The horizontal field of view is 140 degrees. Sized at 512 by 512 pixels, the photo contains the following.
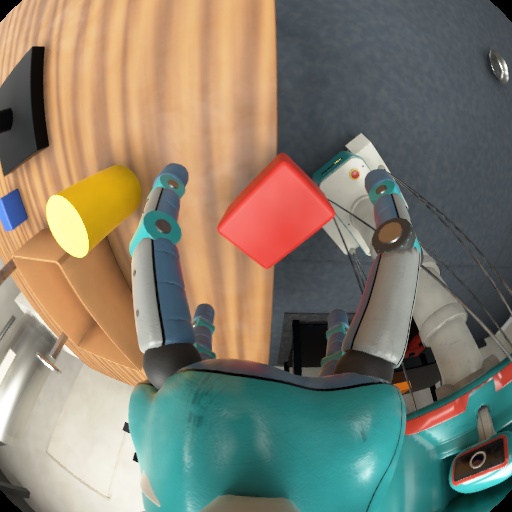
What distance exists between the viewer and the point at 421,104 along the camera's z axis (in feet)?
2.065

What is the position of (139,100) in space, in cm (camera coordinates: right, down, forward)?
(-11.4, -15.3, 14.2)

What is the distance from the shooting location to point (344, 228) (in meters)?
0.978

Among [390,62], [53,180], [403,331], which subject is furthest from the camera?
[390,62]

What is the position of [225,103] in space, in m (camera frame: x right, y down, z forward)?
(-0.026, -0.132, 0.147)

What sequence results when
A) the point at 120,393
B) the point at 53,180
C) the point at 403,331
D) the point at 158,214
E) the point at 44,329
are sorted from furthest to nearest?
the point at 120,393 → the point at 44,329 → the point at 53,180 → the point at 158,214 → the point at 403,331

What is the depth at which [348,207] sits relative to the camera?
2.636 ft

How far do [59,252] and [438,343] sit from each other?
2.108 feet

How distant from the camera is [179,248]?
0.243 metres

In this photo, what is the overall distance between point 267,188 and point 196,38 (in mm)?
161

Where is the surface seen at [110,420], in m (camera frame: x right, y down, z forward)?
(-1.640, 1.855, 1.418)

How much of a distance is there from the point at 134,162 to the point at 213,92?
0.361 ft

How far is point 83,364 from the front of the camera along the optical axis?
1.982m

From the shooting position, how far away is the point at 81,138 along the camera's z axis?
161 millimetres

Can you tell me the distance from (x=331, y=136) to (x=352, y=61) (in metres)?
0.423

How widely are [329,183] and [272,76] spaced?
69.8 centimetres

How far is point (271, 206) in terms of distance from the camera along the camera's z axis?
14.9 cm

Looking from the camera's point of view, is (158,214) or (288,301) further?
(288,301)

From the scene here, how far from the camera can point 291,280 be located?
137.9cm

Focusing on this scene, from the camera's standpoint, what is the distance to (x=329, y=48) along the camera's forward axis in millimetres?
572

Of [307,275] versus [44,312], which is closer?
[44,312]

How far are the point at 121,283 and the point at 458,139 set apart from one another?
161.6 centimetres
